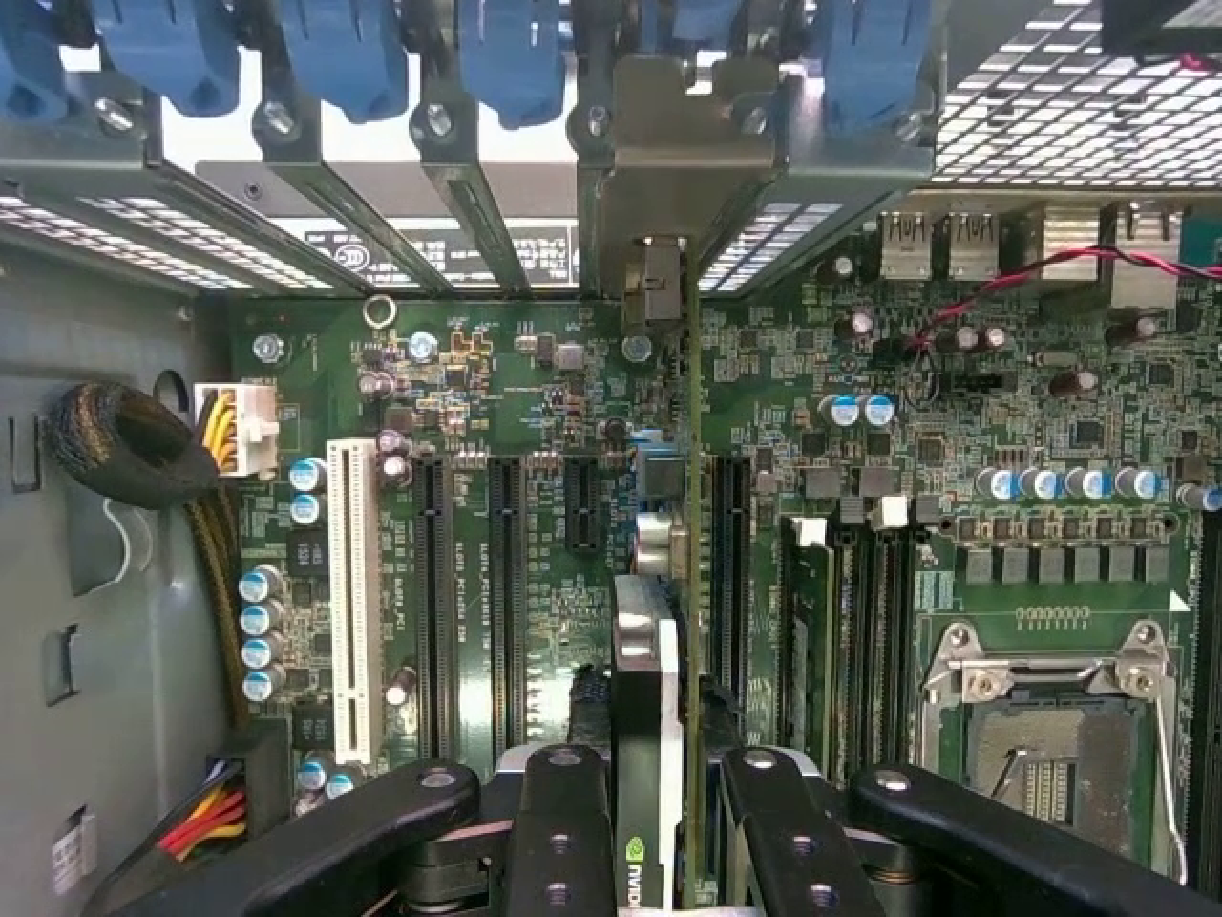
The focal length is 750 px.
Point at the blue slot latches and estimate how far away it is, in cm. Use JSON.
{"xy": [514, 50], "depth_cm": 8.4}
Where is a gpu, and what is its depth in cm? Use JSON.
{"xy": [648, 709], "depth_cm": 12.9}
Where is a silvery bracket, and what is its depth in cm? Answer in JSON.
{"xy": [655, 191], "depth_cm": 10.8}
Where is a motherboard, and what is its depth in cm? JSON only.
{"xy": [533, 381], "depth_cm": 20.7}
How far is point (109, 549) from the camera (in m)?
0.16
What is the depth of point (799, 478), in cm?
21.1
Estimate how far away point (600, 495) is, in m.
0.21
